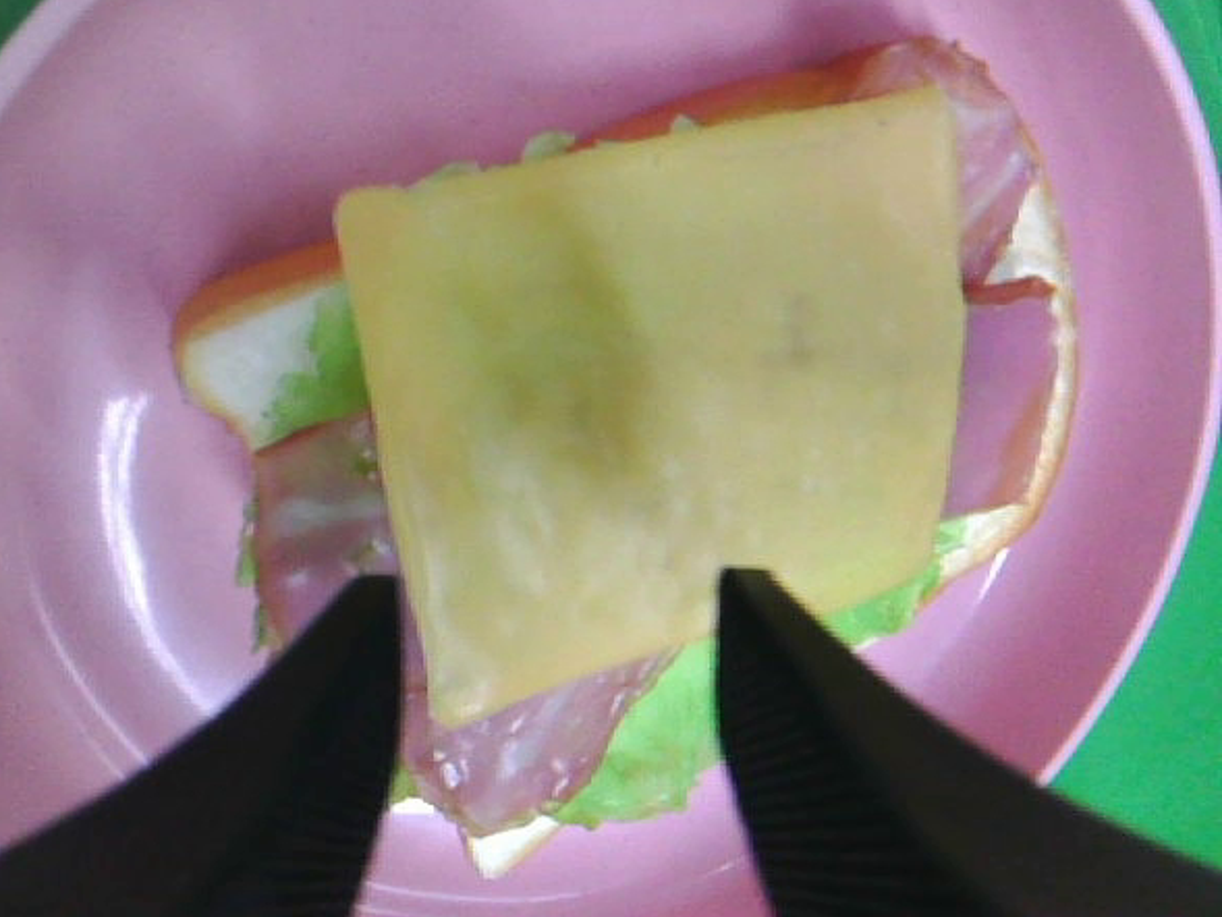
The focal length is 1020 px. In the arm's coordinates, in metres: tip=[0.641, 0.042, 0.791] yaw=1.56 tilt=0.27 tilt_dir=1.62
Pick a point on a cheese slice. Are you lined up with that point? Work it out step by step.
Cheese slice: pixel (662, 359)
Where the gripper would land: (503, 541)
Gap right in the picture: about 0.023 m
Gap up in the picture: about 0.025 m
Picture right, in the arm's axes = (cos(yaw), sin(yaw)) = (cos(1.56), sin(1.56)) = (0.011, 1.000)
Picture up, in the arm's axes = (-sin(yaw), cos(yaw)) = (-1.000, 0.011)
Move = gap right * picture right + gap up * picture up = 0.023 * (0.011, 1.000) + 0.025 * (-1.000, 0.011) = (-0.025, 0.023) m
Goal = tip + move = (0.641, 0.042) + (-0.025, 0.023) = (0.616, 0.065) m
Distance to move = sqrt((-0.025)^2 + 0.023^2) = 0.034 m
Lined up (within 0.02 m)? 0.034 >= 0.02, so no
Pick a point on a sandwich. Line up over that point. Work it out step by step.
Sandwich: pixel (750, 322)
Where the gripper would land: (503, 541)
Gap right in the picture: about 0.035 m
Gap up in the picture: about 0.029 m
Picture right, in the arm's axes = (cos(yaw), sin(yaw)) = (cos(1.56), sin(1.56)) = (0.011, 1.000)
Picture up, in the arm's axes = (-sin(yaw), cos(yaw)) = (-1.000, 0.011)
Move = gap right * picture right + gap up * picture up = 0.035 * (0.011, 1.000) + 0.029 * (-1.000, 0.011) = (-0.029, 0.035) m
Goal = tip + move = (0.641, 0.042) + (-0.029, 0.035) = (0.612, 0.077) m
Distance to move = sqrt((-0.029)^2 + 0.035^2) = 0.045 m
Lined up before moving (within 0.02 m)? 0.045 >= 0.02, so no
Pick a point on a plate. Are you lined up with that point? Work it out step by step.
Plate: pixel (169, 129)
Where the gripper would land: (503, 541)
Gap right in the picture: about -0.040 m
Gap up in the picture: about 0.054 m
Picture right, in the arm's axes = (cos(yaw), sin(yaw)) = (cos(1.56), sin(1.56)) = (0.011, 1.000)
Picture up, in the arm's axes = (-sin(yaw), cos(yaw)) = (-1.000, 0.011)
Move = gap right * picture right + gap up * picture up = -0.040 * (0.011, 1.000) + 0.054 * (-1.000, 0.011) = (-0.054, -0.039) m
Goal = tip + move = (0.641, 0.042) + (-0.054, -0.039) = (0.587, 0.003) m
Distance to move = sqrt((-0.054)^2 + (-0.039)^2) = 0.067 m
Lined up (within 0.02 m)? 0.067 >= 0.02, so no
